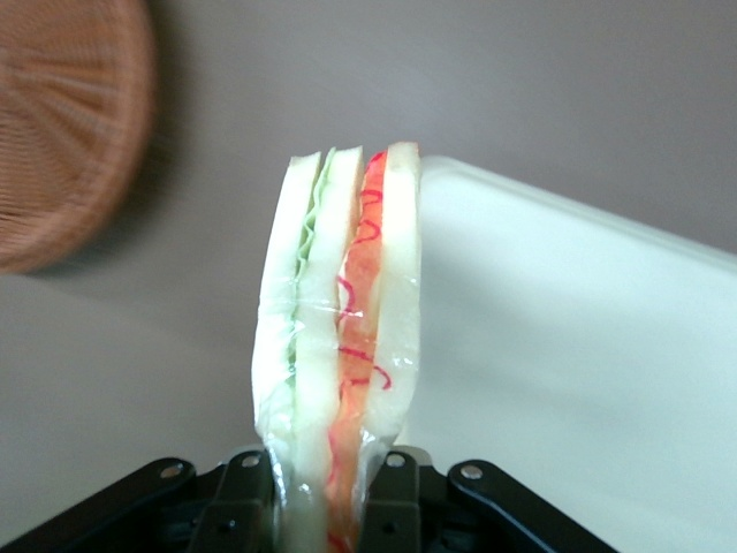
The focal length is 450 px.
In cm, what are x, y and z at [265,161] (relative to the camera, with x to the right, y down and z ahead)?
(-7.7, -8.8, 32.4)

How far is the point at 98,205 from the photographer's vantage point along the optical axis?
0.957 ft

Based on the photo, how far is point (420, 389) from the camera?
13.38 inches

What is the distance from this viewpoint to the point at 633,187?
0.290 m

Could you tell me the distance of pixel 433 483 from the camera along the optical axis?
113 mm

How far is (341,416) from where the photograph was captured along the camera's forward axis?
11.4 cm

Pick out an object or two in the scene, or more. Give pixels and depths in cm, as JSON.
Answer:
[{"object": "sandwich", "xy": [340, 335], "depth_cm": 12.4}]

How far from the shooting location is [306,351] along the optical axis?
0.123 metres

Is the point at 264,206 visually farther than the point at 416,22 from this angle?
Yes

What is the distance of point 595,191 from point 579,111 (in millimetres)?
53

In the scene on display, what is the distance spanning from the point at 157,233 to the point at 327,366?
282mm

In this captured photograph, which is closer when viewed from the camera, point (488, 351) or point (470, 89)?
point (470, 89)

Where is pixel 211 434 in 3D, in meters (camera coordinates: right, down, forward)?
(-0.137, 0.130, 0.380)

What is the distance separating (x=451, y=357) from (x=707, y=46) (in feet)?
0.826

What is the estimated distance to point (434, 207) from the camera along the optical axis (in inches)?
12.24

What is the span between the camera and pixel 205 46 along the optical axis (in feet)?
1.026

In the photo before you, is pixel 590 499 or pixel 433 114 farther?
pixel 590 499
